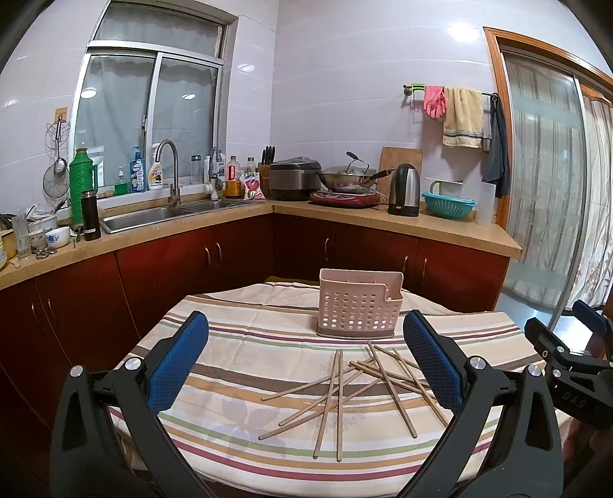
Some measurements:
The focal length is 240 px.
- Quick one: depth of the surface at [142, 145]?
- Somewhere near 1100 mm.
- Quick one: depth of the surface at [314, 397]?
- Somewhere near 348 mm.
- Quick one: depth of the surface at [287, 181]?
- Somewhere near 1247 mm.
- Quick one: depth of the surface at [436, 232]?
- Somewhere near 753 mm.
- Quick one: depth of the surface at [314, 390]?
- Somewhere near 363 mm.
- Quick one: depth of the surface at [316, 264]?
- Somewhere near 1112 mm.
